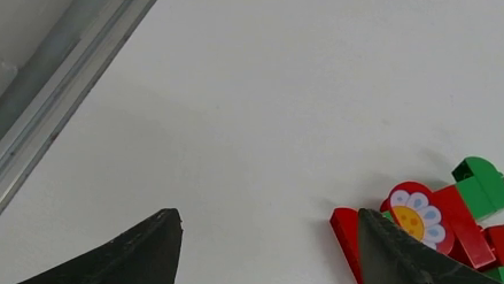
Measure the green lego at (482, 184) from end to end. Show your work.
True span ≈ 4.7 cm
Endpoints: (466, 158), (498, 211)
Span in pixels = sqrt((498 - 466)^2 + (211 - 158)^2) = 62 px
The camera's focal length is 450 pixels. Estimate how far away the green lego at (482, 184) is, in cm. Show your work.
Depth = focal length * true span / span in pixels = 450 * 4.7 / 62 = 34.1 cm
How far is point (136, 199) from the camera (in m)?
0.345
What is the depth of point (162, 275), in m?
0.131
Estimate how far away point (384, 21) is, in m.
0.476
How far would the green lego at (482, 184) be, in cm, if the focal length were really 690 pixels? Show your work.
Depth = focal length * true span / span in pixels = 690 * 4.7 / 62 = 52.3 cm
